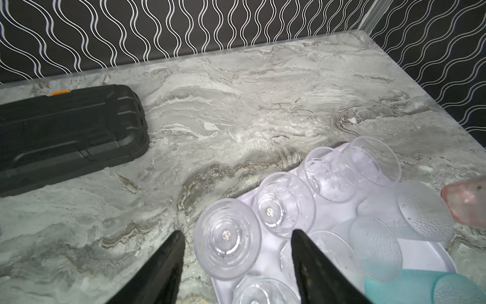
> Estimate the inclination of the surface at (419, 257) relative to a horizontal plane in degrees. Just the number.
2
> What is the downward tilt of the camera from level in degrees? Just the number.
64
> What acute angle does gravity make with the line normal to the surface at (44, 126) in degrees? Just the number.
1
